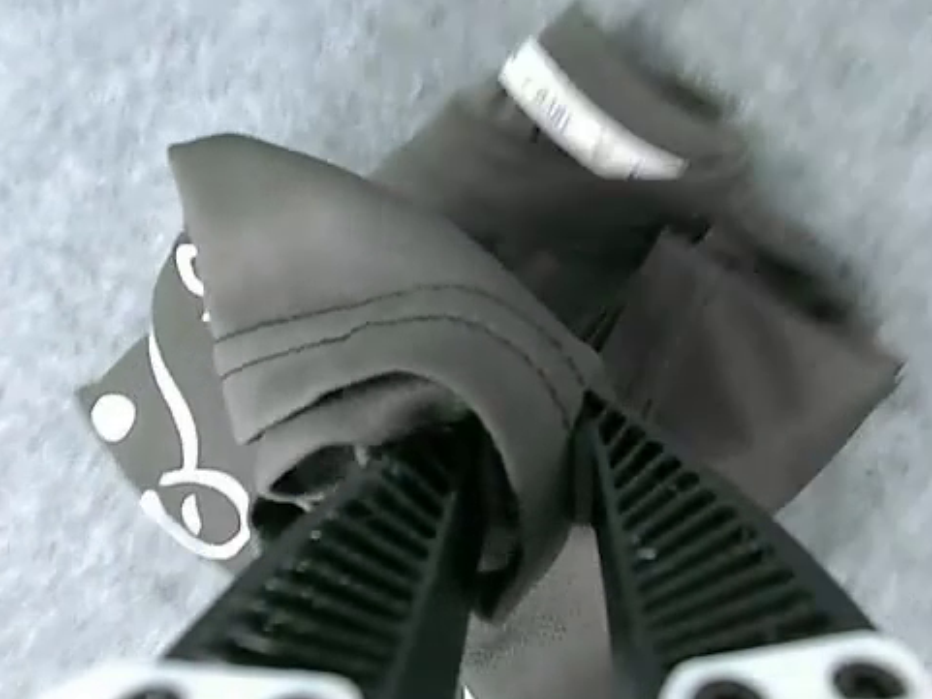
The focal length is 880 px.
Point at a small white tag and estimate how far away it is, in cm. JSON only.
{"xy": [535, 82], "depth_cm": 21.1}
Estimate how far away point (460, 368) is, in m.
0.114
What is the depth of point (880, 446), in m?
0.233
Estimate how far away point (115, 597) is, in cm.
24.9
